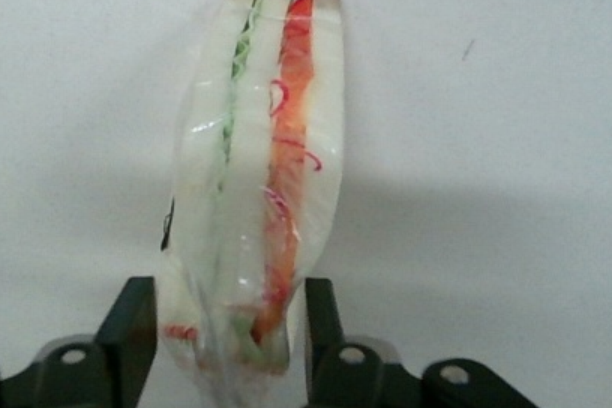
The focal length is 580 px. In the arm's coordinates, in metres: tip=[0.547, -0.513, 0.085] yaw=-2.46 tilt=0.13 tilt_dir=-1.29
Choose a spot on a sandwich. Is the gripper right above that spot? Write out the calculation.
Sandwich: pixel (254, 188)
Where the gripper would land: (232, 306)
Offset right in the image ≈ 0.006 m
Offset up in the image ≈ 0.035 m
Image right, in the arm's axes = (cos(yaw), sin(yaw)) = (cos(-2.46), sin(-2.46)) = (-0.777, -0.630)
Image up, in the arm's axes = (-sin(yaw), cos(yaw)) = (0.630, -0.777)
Move = offset right · image right + offset up · image up = 0.006 · (-0.777, -0.630) + 0.035 · (0.630, -0.777) = (0.017, -0.031) m
Goal = tip + move = (0.547, -0.513) + (0.017, -0.031) = (0.564, -0.544) m
Distance to move = √(0.017² + (-0.031)²) = 0.035 m
Lined up (within 0.02 m)? 0.035 ≥ 0.02, so no
